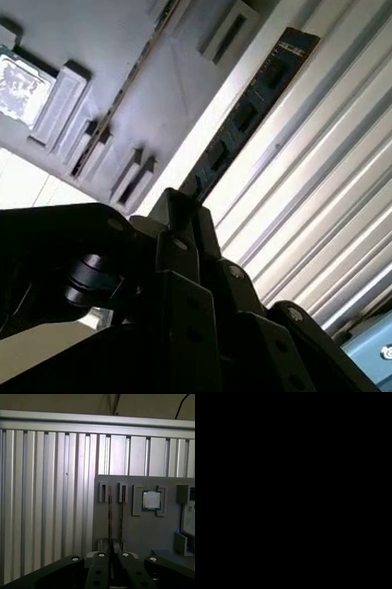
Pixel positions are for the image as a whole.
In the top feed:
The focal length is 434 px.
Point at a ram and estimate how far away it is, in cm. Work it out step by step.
Location: (254, 101)
Edge pixels: (191, 193), (303, 33)
Span in pixels = sqrt((303 - 191)^2 + (193 - 33)^2) = 195 px
Physical span: about 6.3 cm
Depth = focal length * physical span / span in pixels = 434 * 6.3 / 195 = 14.0 cm
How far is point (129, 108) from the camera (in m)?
0.283
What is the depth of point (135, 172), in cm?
28.2
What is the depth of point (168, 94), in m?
0.279
